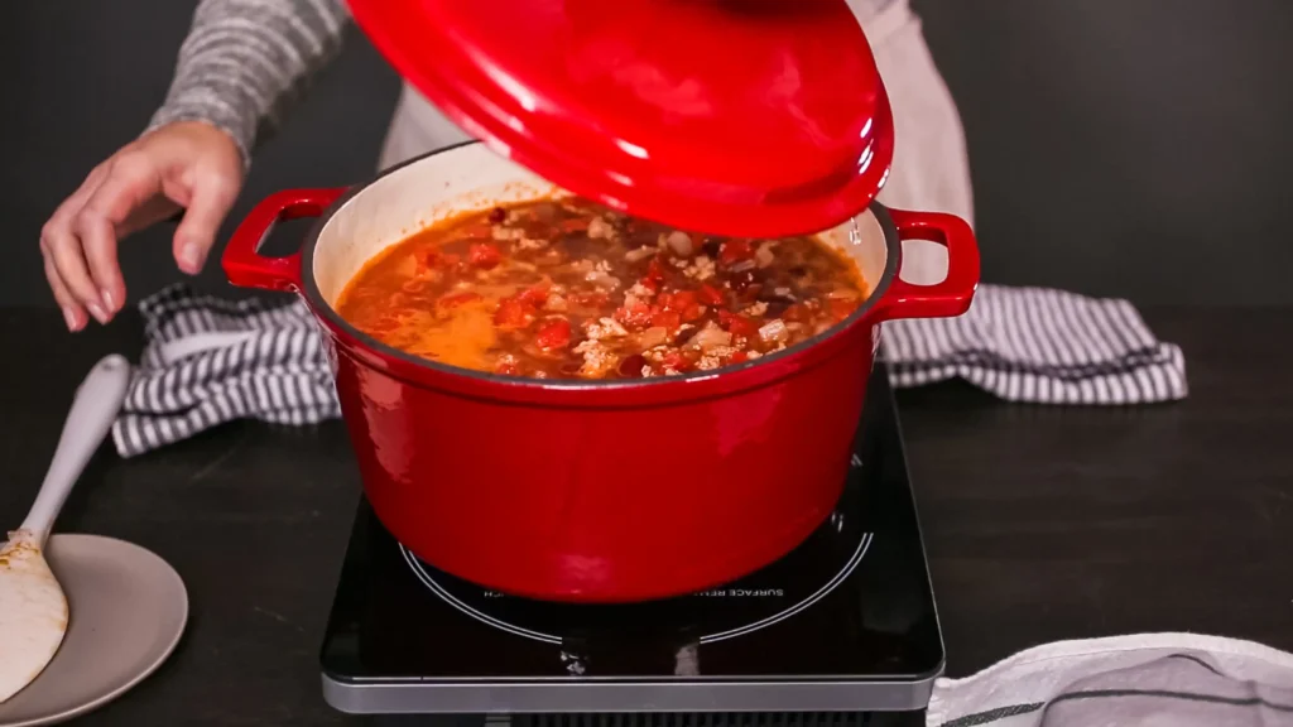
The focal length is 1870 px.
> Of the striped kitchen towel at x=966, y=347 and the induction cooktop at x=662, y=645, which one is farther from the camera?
the striped kitchen towel
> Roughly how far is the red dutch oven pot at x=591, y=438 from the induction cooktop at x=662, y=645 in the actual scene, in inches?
4.5 in
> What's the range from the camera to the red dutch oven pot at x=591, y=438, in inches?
30.3 in
